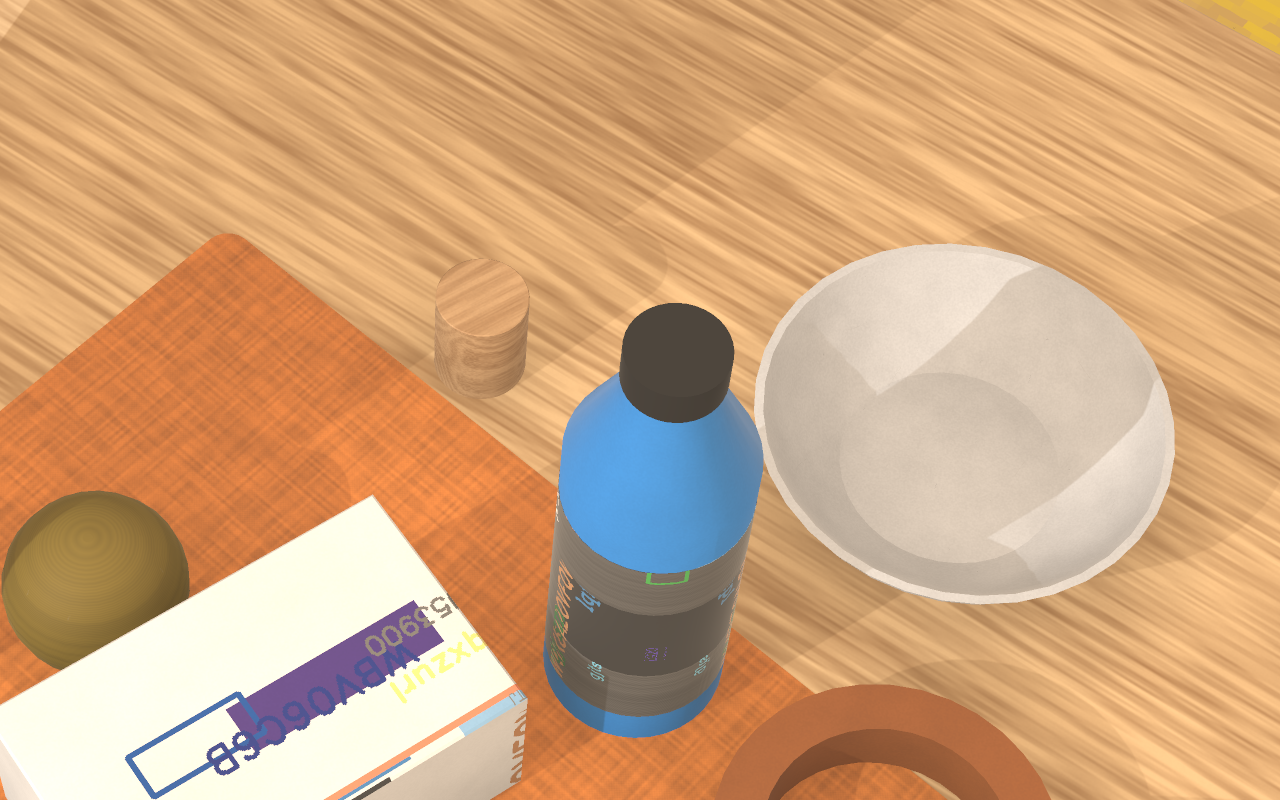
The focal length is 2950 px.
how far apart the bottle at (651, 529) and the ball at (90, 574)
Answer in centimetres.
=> 17.8
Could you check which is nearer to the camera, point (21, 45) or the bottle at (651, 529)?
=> bottle at (651, 529)
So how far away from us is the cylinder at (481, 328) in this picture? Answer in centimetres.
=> 95.1
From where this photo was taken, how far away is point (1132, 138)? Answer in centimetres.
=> 106.1
